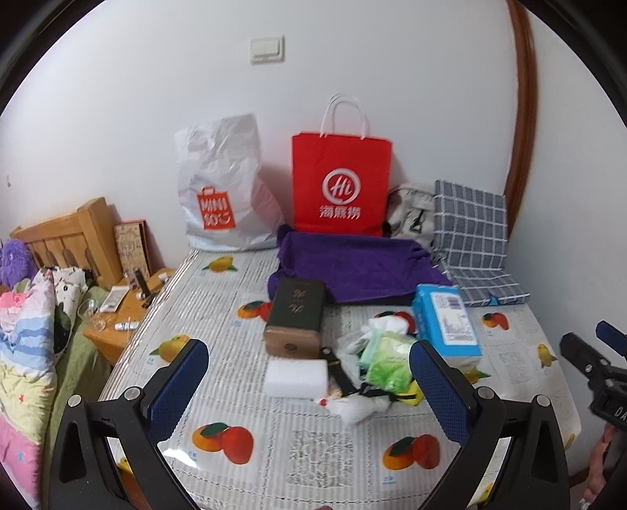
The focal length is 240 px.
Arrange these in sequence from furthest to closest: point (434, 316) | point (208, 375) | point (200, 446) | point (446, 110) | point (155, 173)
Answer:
point (155, 173) → point (446, 110) → point (434, 316) → point (208, 375) → point (200, 446)

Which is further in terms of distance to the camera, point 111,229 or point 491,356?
point 111,229

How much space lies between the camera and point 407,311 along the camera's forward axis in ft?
1.430

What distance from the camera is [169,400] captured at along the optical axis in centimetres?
6.8

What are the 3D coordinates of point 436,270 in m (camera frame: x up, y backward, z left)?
(0.006, -0.495, -0.289)

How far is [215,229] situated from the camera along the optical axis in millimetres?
518

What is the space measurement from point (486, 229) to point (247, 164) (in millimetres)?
613

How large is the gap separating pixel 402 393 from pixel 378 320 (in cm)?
11.1

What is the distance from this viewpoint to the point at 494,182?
1.941 ft

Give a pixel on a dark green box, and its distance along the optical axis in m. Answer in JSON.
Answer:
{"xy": [296, 314], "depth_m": 0.344}

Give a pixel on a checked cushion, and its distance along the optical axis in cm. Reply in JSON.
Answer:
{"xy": [474, 243], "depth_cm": 51.8}

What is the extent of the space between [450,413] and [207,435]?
0.988ft

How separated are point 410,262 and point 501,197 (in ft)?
1.181

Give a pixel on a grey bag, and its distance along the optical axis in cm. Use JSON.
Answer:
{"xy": [412, 212], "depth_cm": 57.1}

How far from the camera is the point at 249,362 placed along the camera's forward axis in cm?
34.6

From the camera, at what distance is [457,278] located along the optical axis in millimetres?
487

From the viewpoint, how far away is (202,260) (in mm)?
549

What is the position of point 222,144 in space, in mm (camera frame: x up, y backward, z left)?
(250, -402, 170)

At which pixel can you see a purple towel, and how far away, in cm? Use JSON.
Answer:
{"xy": [353, 267], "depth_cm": 54.2}

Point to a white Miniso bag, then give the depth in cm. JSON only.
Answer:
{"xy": [223, 192], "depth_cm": 45.8}

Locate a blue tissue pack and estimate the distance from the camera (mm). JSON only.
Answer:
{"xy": [447, 326], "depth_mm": 328}

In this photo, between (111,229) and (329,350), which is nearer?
(329,350)

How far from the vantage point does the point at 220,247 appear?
1.872ft
